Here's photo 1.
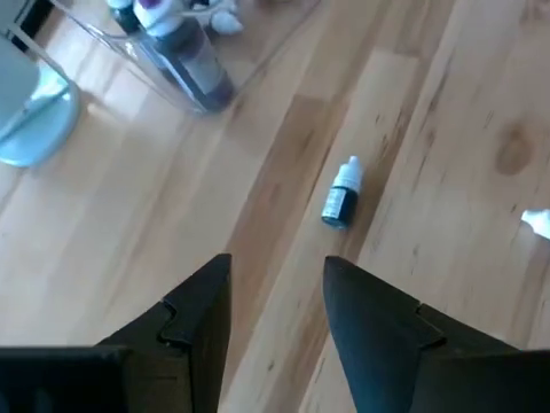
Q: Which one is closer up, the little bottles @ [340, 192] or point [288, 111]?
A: the little bottles @ [340, 192]
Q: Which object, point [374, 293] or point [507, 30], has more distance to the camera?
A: point [507, 30]
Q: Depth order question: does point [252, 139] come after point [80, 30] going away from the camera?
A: no
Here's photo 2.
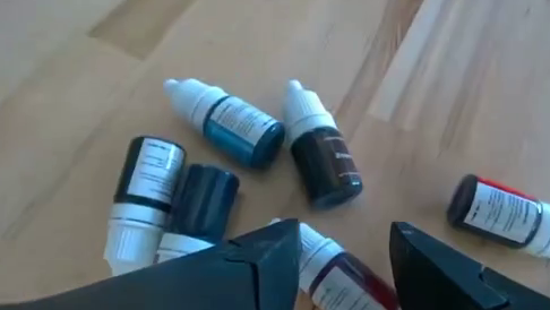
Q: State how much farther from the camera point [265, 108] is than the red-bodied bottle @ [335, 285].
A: 1.8 inches
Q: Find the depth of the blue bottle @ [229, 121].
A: 5.1 inches
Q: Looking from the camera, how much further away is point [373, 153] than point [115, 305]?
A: 3.5 inches
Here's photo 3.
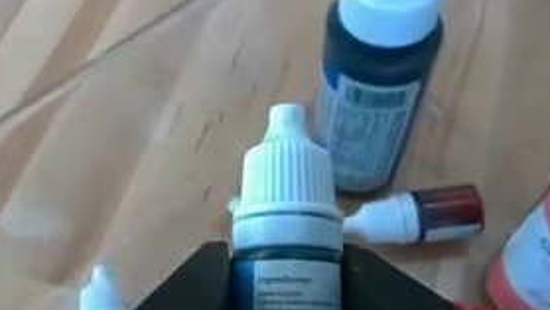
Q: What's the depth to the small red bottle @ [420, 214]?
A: 8.8 inches
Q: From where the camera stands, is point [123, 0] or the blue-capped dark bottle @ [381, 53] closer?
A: the blue-capped dark bottle @ [381, 53]
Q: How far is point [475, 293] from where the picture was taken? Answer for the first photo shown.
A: 8.7 inches
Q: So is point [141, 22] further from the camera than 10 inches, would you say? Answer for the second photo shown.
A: no
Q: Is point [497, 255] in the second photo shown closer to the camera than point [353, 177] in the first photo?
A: yes
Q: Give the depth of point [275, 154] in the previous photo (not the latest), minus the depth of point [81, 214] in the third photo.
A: -4.3 inches
